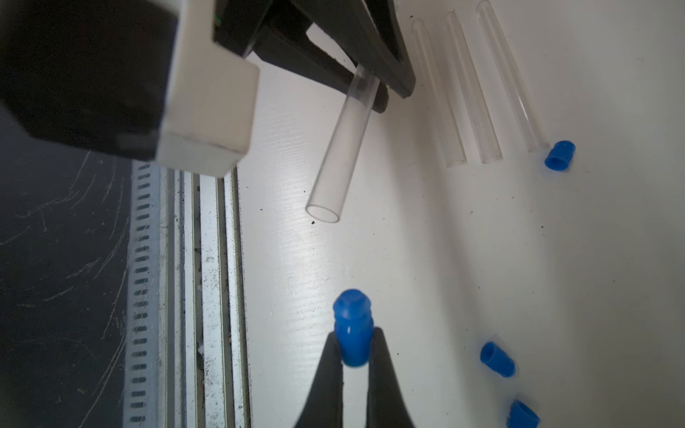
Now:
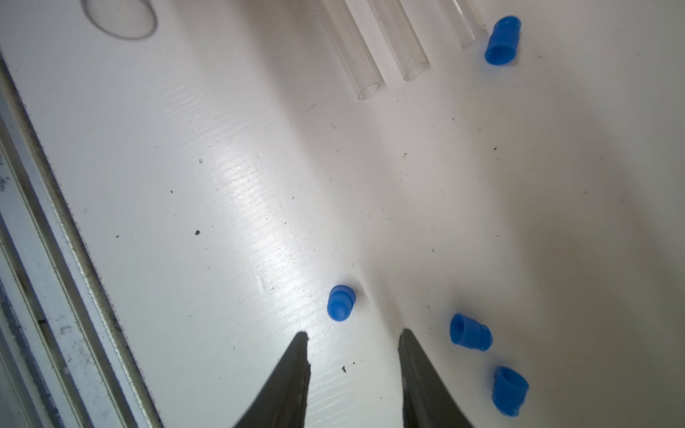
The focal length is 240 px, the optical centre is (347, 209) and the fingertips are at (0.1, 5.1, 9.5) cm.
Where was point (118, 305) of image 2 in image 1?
[246, 255]
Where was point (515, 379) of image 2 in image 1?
[530, 413]
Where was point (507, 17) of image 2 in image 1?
[565, 141]
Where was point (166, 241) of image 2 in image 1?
[291, 222]
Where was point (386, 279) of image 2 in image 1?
[437, 298]
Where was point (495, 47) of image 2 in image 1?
[553, 158]
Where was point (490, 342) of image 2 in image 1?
[513, 373]
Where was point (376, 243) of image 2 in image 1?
[436, 268]
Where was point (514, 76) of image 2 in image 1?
[564, 180]
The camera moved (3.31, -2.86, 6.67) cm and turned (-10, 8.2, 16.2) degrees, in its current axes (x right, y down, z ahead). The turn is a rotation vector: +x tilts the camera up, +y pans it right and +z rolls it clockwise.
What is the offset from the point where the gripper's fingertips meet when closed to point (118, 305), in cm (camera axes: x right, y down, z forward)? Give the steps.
Match in image 1: (246, 255)
Lens distortion: small
Corrected for the turn = (246, 255) rotated by (10, -8.2, -16.2) degrees = (219, 247)
Disparity in x = 219 - 118 = 101 px
Pixels from centre = 219 - 347 = -128 px
Depth = (focal length · move right - pixels from centre · move ahead) / disparity = (240 · 3.31 - (-128) · 6.67) / 101 = (794.4 - (-853.76)) / 101 = 1648.16 / 101 = 16.3 cm
Right of the camera ≈ -15.6 cm
Down from the camera ≈ 6.1 cm
Offset = (right, down, depth) - fingertips = (-15.6, 6.1, 16.3) - (0.1, 5.1, 9.5) = (-15.7, 1.0, 6.8) cm
Is that point where the fingertips would close? no
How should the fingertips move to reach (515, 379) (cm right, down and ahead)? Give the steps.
Match in image 1: (530, 413)
Lens distortion: small
Corrected for the turn = (530, 413) rotated by (10, -8.2, -16.2) degrees = (501, 294)
Disparity in y = 294 - 379 = -85 px
Pixels from centre = 294 - 209 = 85 px
Depth = (focal length · move down - pixels from centre · move ahead) / disparity = (240 · (-2.86) - 85 · 6.67) / (-85) = (-686.4 - 566.95) / (-85) = -1253.35 / (-85) = 14.7 cm
Right of the camera ≈ 10.3 cm
Down from the camera ≈ 9.7 cm
Offset = (right, down, depth) - fingertips = (10.3, 9.7, 14.7) - (0.1, 5.1, 9.5) = (10.2, 4.6, 5.2) cm
Is that point where the fingertips would close? no
